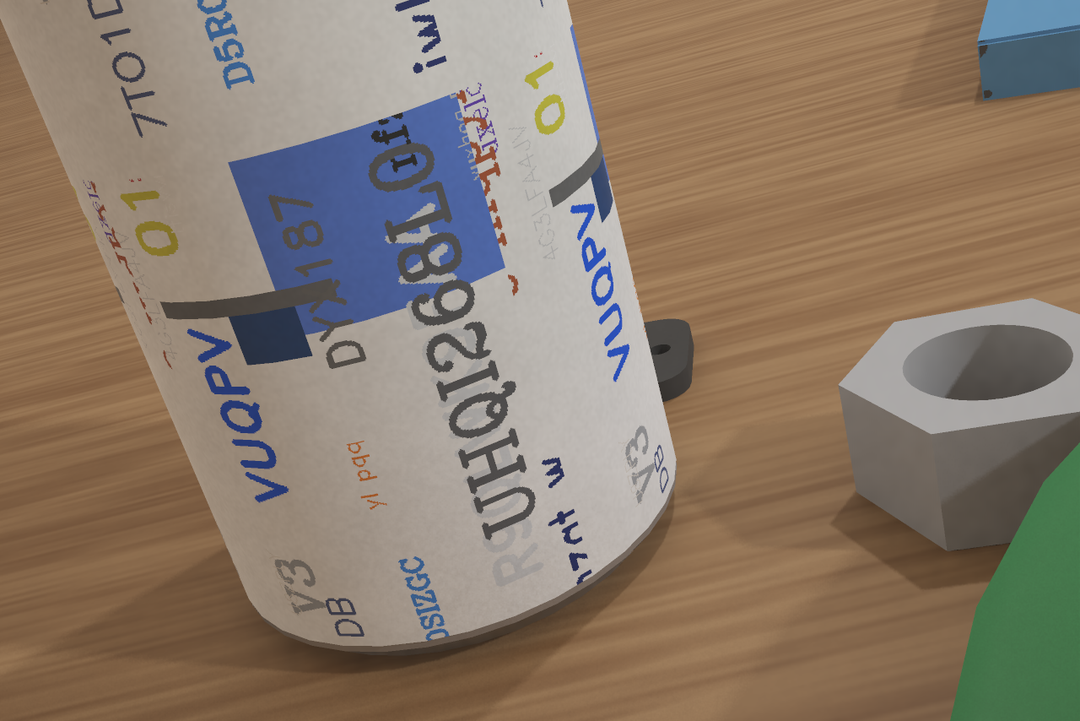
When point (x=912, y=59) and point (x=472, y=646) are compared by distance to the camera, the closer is point (x=472, y=646).
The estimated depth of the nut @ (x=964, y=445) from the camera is 14.1 cm.
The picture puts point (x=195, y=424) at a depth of 14.8 cm.
